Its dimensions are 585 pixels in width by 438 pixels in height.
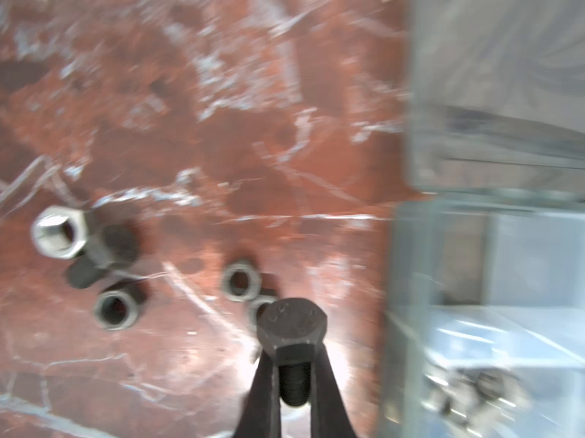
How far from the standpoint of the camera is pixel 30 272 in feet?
0.46

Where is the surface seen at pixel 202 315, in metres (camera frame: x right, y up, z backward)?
(-0.053, -0.054, -0.150)

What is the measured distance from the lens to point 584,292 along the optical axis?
16.0cm

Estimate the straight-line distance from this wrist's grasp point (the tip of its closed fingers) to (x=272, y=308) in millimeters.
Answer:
23

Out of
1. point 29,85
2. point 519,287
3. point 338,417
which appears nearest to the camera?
point 338,417

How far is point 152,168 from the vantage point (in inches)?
5.52

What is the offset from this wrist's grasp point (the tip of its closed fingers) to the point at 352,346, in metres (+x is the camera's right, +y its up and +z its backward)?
(0.036, -0.026, -0.063)

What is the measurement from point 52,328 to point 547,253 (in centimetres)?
30.9

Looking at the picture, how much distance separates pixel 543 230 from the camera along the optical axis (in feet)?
0.52

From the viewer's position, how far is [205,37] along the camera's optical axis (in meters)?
0.14

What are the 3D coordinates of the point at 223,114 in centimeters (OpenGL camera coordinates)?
(-3.8, 5.5, -14.0)

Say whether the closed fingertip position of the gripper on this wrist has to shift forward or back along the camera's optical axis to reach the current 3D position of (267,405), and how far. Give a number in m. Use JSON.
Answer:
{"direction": "back", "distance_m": 0.029}

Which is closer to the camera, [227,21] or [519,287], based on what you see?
[227,21]

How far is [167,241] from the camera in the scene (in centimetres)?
14.5

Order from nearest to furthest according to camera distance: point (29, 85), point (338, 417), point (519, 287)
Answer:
point (338, 417) < point (29, 85) < point (519, 287)

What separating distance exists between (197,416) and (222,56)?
0.655 feet

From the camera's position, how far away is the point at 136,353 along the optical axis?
5.86 inches

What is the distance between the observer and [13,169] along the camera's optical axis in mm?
135

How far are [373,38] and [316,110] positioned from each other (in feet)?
0.17

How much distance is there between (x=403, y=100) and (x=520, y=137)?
8.4 cm

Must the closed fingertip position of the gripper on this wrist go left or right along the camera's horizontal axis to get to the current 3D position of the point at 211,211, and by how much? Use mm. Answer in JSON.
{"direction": "left", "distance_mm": 50}

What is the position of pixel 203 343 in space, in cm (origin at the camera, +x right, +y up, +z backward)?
(-5.3, -7.0, -15.1)

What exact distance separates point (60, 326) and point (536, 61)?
0.32 m

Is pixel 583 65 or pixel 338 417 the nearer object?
pixel 338 417

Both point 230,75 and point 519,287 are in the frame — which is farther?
point 519,287

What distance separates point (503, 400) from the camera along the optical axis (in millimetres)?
128

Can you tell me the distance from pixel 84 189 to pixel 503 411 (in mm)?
254
